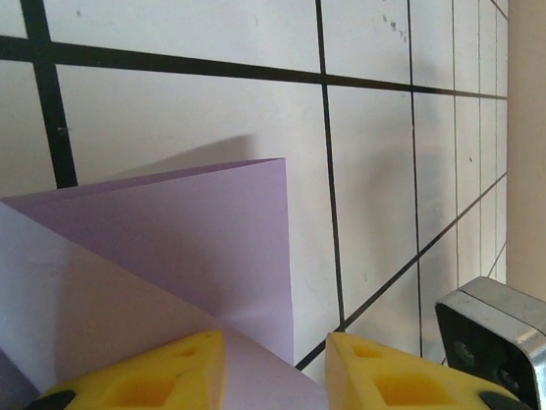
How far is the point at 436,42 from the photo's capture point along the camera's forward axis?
26.0 centimetres

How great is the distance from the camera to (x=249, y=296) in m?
0.11

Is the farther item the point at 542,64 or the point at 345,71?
the point at 542,64

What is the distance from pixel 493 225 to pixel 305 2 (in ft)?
1.42

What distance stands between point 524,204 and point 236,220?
0.61m

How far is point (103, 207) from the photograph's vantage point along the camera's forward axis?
0.249 feet

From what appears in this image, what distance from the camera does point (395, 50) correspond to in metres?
0.20

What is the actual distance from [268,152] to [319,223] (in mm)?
39

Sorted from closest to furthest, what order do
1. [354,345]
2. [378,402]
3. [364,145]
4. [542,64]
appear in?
1. [378,402]
2. [354,345]
3. [364,145]
4. [542,64]

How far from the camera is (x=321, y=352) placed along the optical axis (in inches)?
5.90

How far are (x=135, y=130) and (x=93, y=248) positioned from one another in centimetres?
2.7

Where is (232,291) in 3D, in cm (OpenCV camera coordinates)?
(-1.1, 2.3, 10.4)

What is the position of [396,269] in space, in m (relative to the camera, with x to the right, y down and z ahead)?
(0.067, 0.035, 0.211)

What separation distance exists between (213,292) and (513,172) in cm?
61.4

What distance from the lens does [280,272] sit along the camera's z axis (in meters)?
0.12

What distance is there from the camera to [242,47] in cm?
11.0

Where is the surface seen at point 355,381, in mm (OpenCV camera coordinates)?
(14, 31, 67)

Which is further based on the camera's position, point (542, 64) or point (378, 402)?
point (542, 64)

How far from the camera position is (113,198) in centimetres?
7.7

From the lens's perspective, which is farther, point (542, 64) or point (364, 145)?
point (542, 64)

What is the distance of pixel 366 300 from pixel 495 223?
37.5 cm

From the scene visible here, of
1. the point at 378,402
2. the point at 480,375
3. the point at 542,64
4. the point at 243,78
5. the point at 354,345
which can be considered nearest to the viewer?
the point at 378,402

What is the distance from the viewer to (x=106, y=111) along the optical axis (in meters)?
0.08
